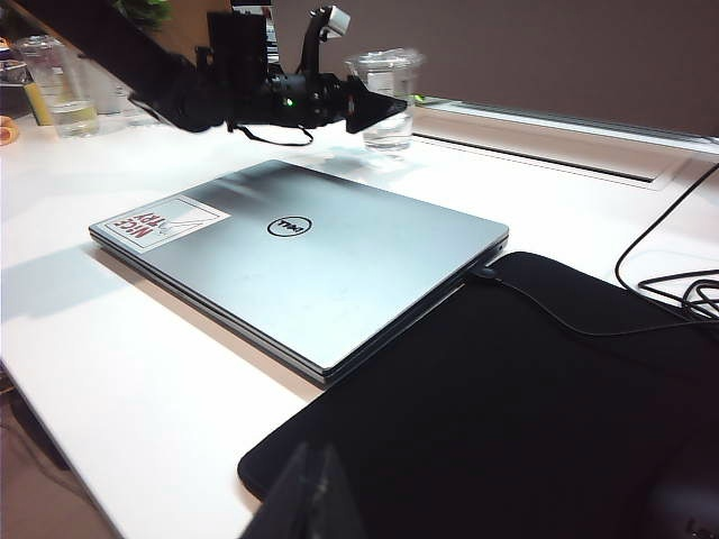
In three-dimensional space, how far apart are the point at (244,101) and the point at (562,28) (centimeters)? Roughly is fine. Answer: ~42 cm
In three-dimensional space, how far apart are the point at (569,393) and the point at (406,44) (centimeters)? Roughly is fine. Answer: ~70 cm
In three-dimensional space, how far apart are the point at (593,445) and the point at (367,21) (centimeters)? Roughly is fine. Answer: ~81 cm
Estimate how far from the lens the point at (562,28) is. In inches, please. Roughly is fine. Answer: Its depth is about 26 in.
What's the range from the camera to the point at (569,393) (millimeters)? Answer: Maybe 291 mm.
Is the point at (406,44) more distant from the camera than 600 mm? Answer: yes
